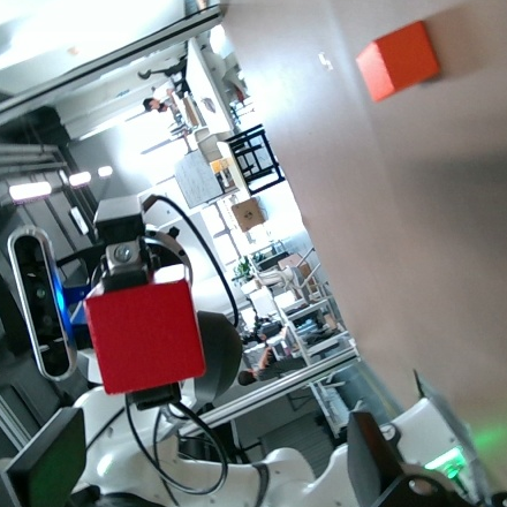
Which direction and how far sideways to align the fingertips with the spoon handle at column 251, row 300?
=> The camera can't see the spoon handle from here.
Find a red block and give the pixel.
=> column 144, row 332
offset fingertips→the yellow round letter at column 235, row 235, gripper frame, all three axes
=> I don't see a yellow round letter.
